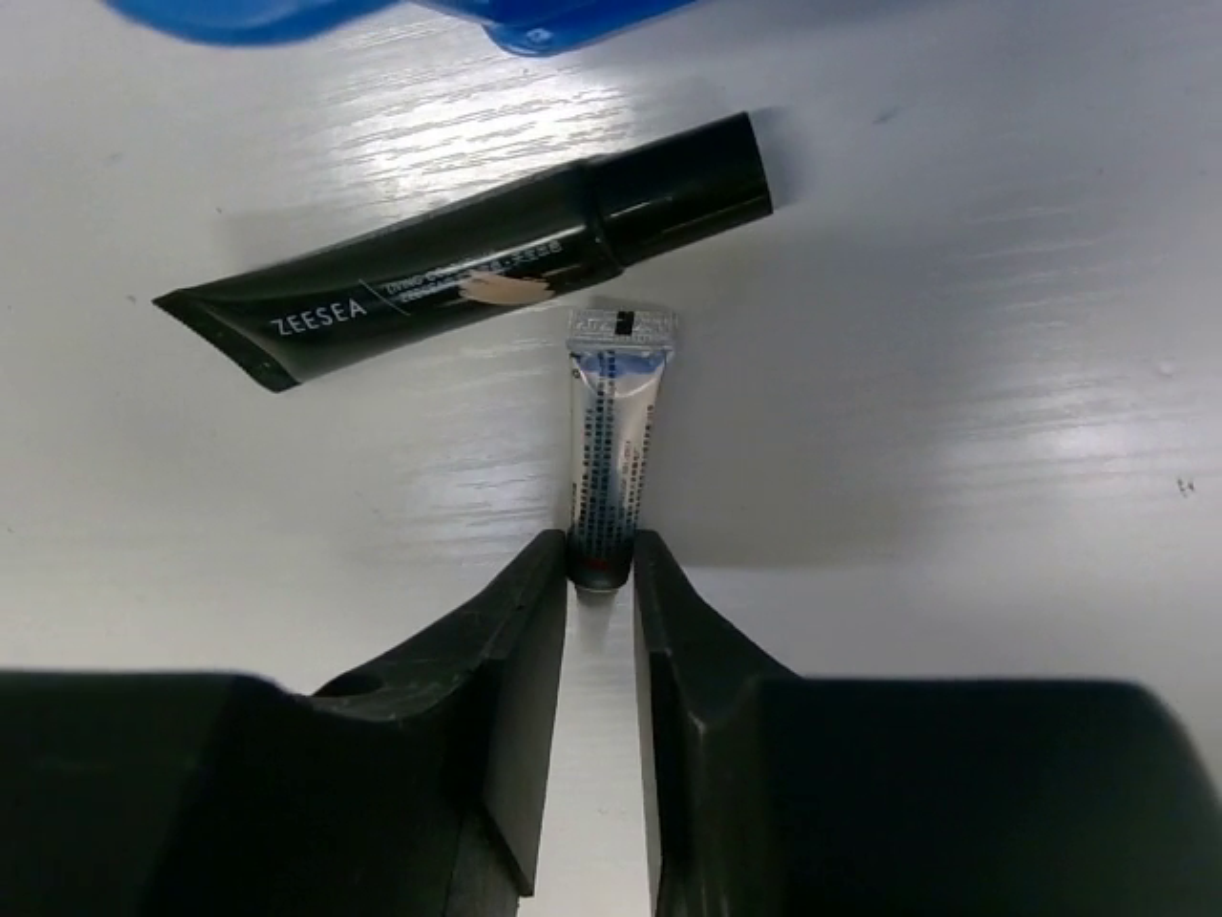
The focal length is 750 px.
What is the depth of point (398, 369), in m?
0.14
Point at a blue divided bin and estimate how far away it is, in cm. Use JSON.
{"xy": [548, 29], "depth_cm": 10.6}
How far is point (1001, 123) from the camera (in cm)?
11.3
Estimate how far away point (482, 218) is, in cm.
11.3
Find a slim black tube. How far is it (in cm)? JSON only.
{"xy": [554, 234], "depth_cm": 11.0}
